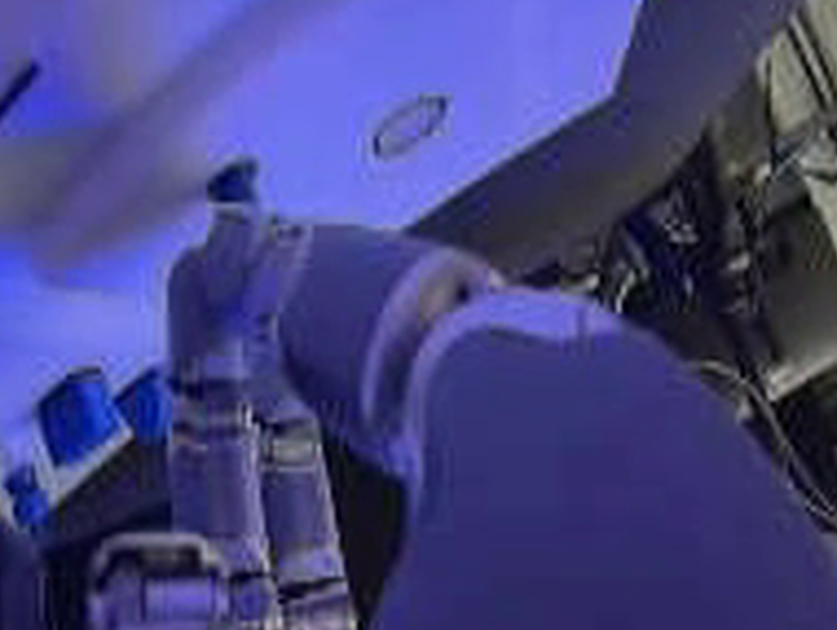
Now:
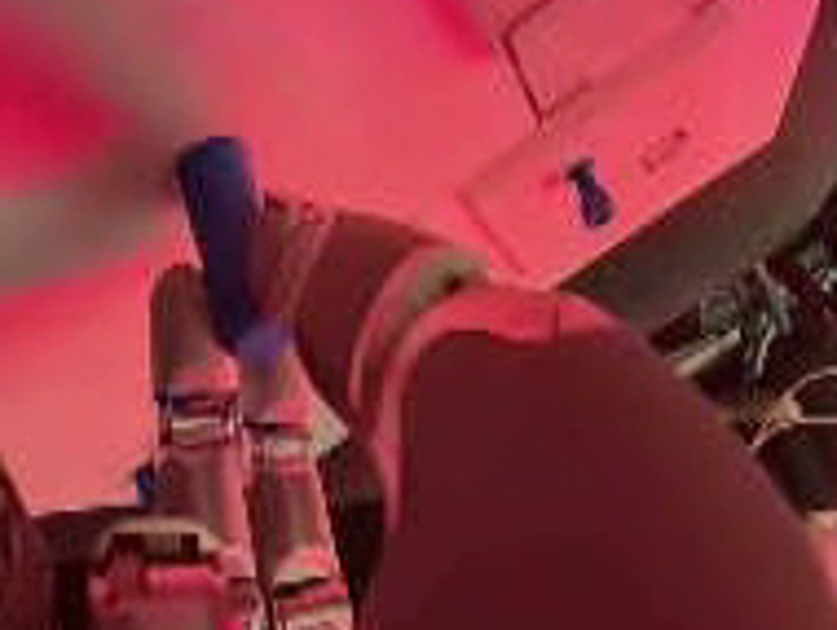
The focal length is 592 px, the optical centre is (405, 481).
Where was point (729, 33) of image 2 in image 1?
out of view
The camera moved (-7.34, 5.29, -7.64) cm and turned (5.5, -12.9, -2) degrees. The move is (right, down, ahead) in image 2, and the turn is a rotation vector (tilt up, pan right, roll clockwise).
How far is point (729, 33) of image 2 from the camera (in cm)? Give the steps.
Same point in image 1: out of view, so can't triangulate
Depth by eye ≈ 17.2 cm
